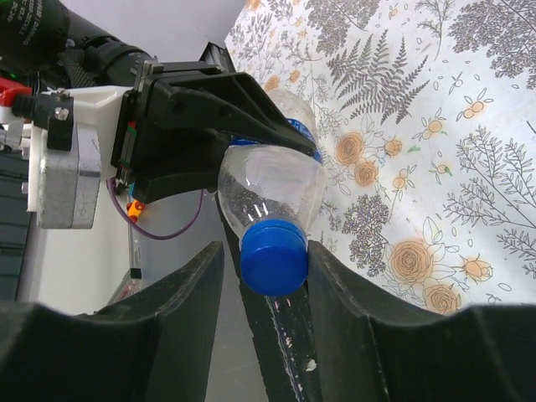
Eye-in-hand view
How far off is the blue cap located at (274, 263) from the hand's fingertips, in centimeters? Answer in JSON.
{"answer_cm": 1.2}
